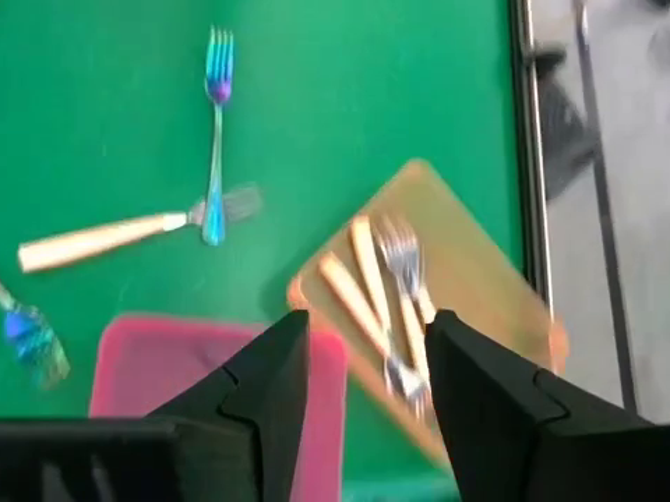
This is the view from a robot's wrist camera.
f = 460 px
[request] A person faces the camera. To push the shiny blue-teal fork at 218,60 toward the cream-handled fork at 60,250, which way should they slide it, their left or right?
[reply] right
[request] On a centred gripper, which side is a bumper pad against the pink tray at 162,353 least needed, right or left?
[reply] right
[request] If a vertical line is drawn on the image halfway between the cream-handled fork at 60,250 and the shiny blue-teal fork at 218,60, is the shiny blue-teal fork at 218,60 to its right or left?
[reply] right
[request] Trimming the image upward from its lower edge, which of the shiny blue-teal fork at 218,60 or the cream-handled fork at 60,250 is the last to be trimmed off?
[reply] the shiny blue-teal fork
[request] With 12 o'clock as straight ahead, which is closer to the direction of the pink tray at 162,353 for a viewer in front of the camera looking back at it: 3 o'clock or 9 o'clock?
[reply] 3 o'clock
